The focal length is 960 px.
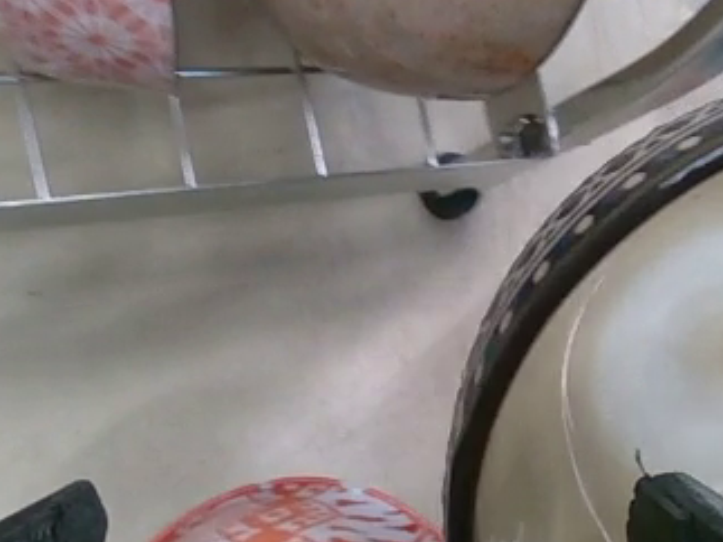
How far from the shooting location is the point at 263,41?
0.329m

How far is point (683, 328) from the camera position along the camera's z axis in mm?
157

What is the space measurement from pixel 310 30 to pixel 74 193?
101mm

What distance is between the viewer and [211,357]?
0.992 ft

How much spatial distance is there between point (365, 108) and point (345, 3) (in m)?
0.126

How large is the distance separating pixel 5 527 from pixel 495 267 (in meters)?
0.252

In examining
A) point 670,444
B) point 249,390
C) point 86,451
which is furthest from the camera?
point 249,390

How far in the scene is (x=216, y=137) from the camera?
31.6 cm

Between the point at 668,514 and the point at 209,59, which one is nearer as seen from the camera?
the point at 668,514

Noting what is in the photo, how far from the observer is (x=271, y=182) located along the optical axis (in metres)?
0.318

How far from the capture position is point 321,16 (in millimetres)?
224

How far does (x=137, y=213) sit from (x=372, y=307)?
83 millimetres

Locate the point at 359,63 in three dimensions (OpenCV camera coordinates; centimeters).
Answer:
(0.0, -4.9, 23.6)

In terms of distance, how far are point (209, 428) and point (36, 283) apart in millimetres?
66

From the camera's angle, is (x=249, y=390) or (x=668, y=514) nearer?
(x=668, y=514)

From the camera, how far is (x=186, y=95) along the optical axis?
31.4 centimetres

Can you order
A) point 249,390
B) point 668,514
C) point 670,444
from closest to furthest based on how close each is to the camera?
point 668,514 → point 670,444 → point 249,390

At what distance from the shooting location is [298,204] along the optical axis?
32.5 cm

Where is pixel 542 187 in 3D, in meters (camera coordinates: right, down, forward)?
(0.071, -0.032, 0.372)

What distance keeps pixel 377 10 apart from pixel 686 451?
0.115 m

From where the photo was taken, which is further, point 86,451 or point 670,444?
point 86,451

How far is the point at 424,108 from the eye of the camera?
35.0 centimetres

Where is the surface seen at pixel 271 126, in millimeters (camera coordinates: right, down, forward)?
(-29, -47, 325)
